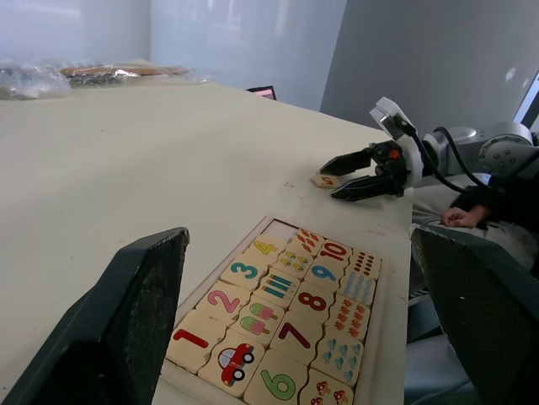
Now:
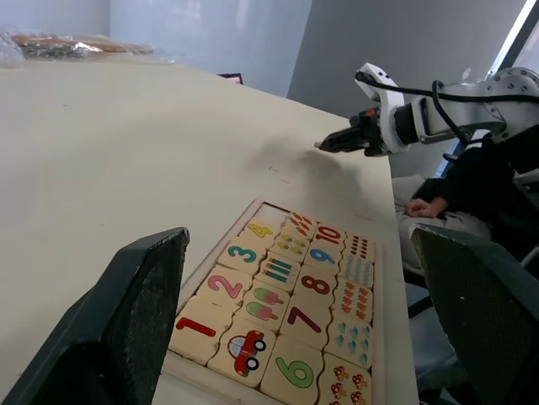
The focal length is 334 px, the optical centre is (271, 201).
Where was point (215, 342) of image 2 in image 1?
[206, 352]
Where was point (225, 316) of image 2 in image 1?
[219, 329]
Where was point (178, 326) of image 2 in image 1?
[175, 337]
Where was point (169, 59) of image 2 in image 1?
[201, 78]
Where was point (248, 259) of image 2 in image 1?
[249, 275]
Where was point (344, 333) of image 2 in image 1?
[334, 350]
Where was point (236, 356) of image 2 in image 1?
[224, 367]
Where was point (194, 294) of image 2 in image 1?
[194, 307]
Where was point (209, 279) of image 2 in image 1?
[209, 294]
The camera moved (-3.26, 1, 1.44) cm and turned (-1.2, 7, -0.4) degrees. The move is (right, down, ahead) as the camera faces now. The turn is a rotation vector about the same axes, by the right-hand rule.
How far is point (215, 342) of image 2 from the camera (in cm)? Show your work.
In image 1: (206, 352)
Lens distortion: small
With the camera's turn undone = (206, 352) rotated by (1.2, -7, 0.4) degrees = (162, 348)
Parallax in x = 162 - 215 = -53 px
Pixels from centre = 162 - 271 = -109 px
Depth = (focal length * move right - pixels from centre * move ahead) / parallax = (334 * (-3.26) - (-109) * 1.44) / (-53) = (-1088.84 - (-156.96)) / (-53) = -931.88 / (-53) = 17.6 cm
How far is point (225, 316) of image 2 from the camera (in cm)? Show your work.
In image 1: (219, 329)
Lens distortion: small
With the camera's turn undone = (219, 329) rotated by (1.2, -7, 0.4) degrees = (176, 324)
Parallax in x = 176 - 225 = -49 px
Pixels from centre = 176 - 271 = -95 px
Depth = (focal length * move right - pixels from centre * move ahead) / parallax = (334 * (-3.26) - (-95) * 1.44) / (-49) = (-1088.84 - (-136.8)) / (-49) = -952.04 / (-49) = 19.4 cm
